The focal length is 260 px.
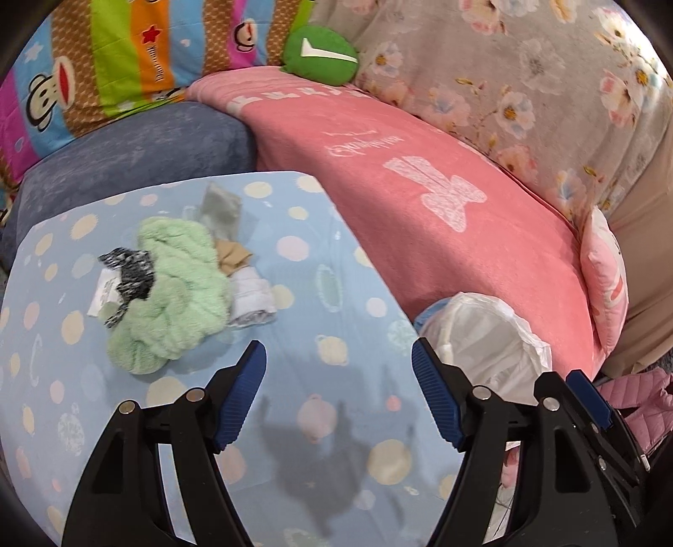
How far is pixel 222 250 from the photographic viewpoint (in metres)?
0.27

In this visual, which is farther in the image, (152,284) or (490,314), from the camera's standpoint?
(490,314)

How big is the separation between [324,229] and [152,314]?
0.959 feet

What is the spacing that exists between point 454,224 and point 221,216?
40.1cm

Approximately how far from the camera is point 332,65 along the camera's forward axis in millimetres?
882

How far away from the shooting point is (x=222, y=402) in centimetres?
7.2

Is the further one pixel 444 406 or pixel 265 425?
pixel 265 425

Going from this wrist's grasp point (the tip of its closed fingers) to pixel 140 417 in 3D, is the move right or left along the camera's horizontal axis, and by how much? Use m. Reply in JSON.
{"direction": "left", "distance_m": 0.065}

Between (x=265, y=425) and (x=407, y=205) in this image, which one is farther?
(x=407, y=205)

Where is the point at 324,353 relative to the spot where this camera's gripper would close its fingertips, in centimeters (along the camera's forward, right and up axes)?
(15.4, -1.4, -5.7)

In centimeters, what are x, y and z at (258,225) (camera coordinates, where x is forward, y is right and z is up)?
(37.5, -11.9, 7.2)

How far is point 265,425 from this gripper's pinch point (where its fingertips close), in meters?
0.16

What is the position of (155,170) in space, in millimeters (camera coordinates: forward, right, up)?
(467, -431, 244)

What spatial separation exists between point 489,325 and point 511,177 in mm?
760

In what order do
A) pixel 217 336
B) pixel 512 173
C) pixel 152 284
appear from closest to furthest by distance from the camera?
1. pixel 152 284
2. pixel 217 336
3. pixel 512 173

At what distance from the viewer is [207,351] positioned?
24.6cm

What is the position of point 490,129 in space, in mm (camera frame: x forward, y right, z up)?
(755, 590, 553)

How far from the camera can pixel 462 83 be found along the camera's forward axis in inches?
27.76

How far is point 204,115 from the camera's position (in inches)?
24.26

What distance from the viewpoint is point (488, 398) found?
7.0 centimetres

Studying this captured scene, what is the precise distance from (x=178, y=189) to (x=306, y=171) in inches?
11.11

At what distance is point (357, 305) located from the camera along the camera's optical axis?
33.7cm

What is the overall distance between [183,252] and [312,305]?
167 mm

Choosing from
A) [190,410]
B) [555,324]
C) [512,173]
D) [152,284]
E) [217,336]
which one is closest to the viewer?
[190,410]

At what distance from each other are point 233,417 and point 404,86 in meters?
1.22

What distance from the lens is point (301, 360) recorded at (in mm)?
272

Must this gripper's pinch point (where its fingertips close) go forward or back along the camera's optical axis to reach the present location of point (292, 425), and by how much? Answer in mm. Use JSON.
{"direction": "forward", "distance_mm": 96}
